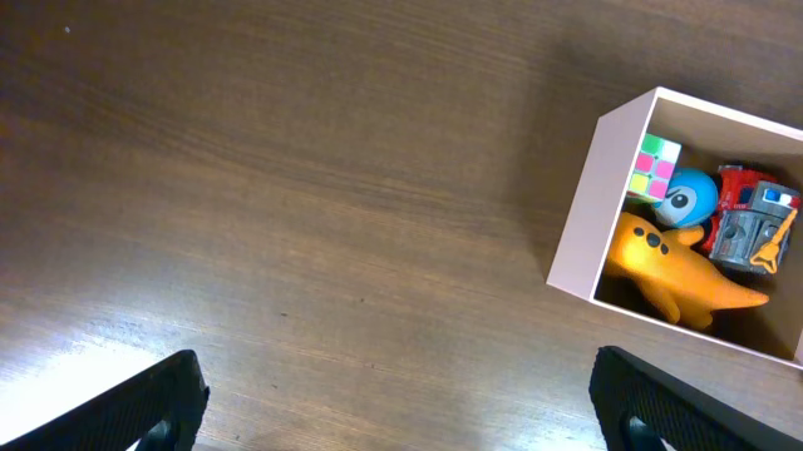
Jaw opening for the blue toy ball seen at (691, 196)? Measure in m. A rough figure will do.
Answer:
About 0.04 m.
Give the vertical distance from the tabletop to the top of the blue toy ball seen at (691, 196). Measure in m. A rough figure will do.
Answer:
About 0.06 m.
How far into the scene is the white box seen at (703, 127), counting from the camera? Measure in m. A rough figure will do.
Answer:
About 0.37 m.
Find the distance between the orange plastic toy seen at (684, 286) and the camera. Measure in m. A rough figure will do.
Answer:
About 0.37 m.
